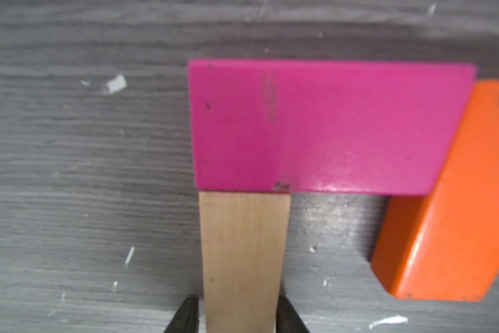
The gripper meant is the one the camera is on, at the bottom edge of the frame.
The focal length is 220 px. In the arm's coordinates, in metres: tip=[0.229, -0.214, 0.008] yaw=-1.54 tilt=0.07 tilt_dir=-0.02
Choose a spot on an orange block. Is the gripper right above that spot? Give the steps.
Orange block: pixel (464, 201)
Spot straight below the gripper: (231, 311)
Offset right in the image ~ 0.058 m
Offset up in the image ~ 0.058 m
Image right, in the arm's axes = (cos(yaw), sin(yaw)) = (cos(-1.54), sin(-1.54)) = (0.031, -1.000)
Image up, in the arm's axes = (-sin(yaw), cos(yaw)) = (1.000, 0.031)
Move = offset right * image right + offset up * image up = 0.058 * (0.031, -1.000) + 0.058 * (1.000, 0.031) = (0.060, -0.056) m
Target = tip + move = (0.229, -0.214) + (0.060, -0.056) = (0.289, -0.270) m
Length of the move = sqrt(0.060**2 + (-0.056)**2) = 0.082 m
Lined up (within 0.02 m)? 0.082 >= 0.02, so no
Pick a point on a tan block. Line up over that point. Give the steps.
Tan block: pixel (237, 270)
Spot straight below the gripper: (231, 311)
Offset right in the image ~ 0.002 m
Offset up in the image ~ 0.037 m
Image right, in the arm's axes = (cos(yaw), sin(yaw)) = (cos(-1.54), sin(-1.54)) = (0.031, -1.000)
Image up, in the arm's axes = (-sin(yaw), cos(yaw)) = (1.000, 0.031)
Move = offset right * image right + offset up * image up = 0.002 * (0.031, -1.000) + 0.037 * (1.000, 0.031) = (0.037, -0.001) m
Target = tip + move = (0.229, -0.214) + (0.037, -0.001) = (0.266, -0.215) m
Length of the move = sqrt(0.037**2 + (-0.001)**2) = 0.037 m
Already lined up (within 0.02 m)? 0.037 >= 0.02, so no
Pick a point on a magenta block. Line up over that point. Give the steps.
Magenta block: pixel (320, 127)
Spot straight below the gripper: (231, 311)
Offset right in the image ~ 0.019 m
Offset up in the image ~ 0.075 m
Image right, in the arm's axes = (cos(yaw), sin(yaw)) = (cos(-1.54), sin(-1.54)) = (0.031, -1.000)
Image up, in the arm's axes = (-sin(yaw), cos(yaw)) = (1.000, 0.031)
Move = offset right * image right + offset up * image up = 0.019 * (0.031, -1.000) + 0.075 * (1.000, 0.031) = (0.076, -0.017) m
Target = tip + move = (0.229, -0.214) + (0.076, -0.017) = (0.305, -0.231) m
Length of the move = sqrt(0.076**2 + (-0.017)**2) = 0.078 m
Already lined up (within 0.02 m)? 0.078 >= 0.02, so no
